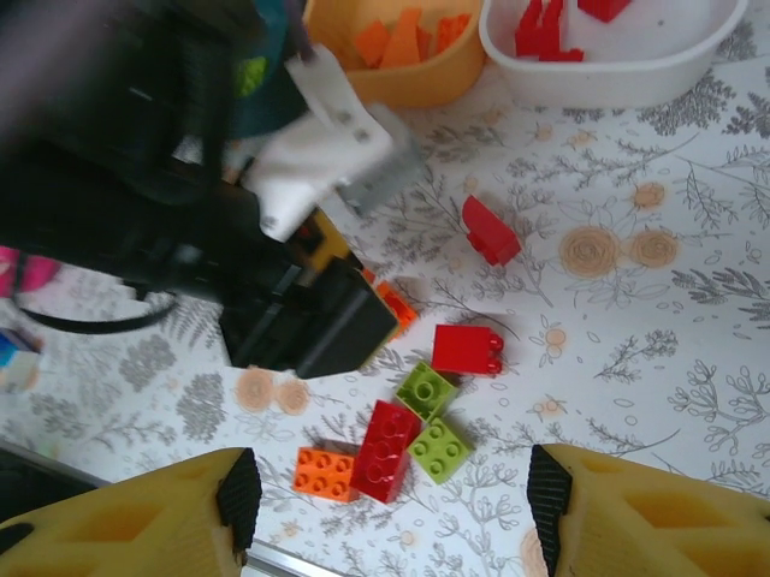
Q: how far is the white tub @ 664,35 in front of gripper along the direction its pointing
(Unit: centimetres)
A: Around 32.5 cm to go.
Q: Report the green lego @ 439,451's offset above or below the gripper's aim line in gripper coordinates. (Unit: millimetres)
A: For the arm to point straight at the green lego @ 439,451, its up/down shift in the end effector's frame is 161 mm down.
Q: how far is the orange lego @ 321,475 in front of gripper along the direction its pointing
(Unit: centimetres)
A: Around 18.3 cm to go.
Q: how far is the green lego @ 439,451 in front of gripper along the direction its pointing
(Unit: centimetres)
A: Around 17.0 cm to go.
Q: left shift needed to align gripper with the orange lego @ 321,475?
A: Yes
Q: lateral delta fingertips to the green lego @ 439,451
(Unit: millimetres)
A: That's 35 mm to the right.
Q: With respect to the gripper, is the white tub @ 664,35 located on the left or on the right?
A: Right for the white tub @ 664,35.
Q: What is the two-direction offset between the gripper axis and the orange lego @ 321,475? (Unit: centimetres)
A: The gripper should go 4.9 cm to the left and 19.7 cm down.
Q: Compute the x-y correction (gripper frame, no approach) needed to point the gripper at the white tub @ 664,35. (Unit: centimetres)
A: The sideways and vertical offset from the gripper's axis to the white tub @ 664,35 is 20.9 cm to the right and 9.6 cm up.
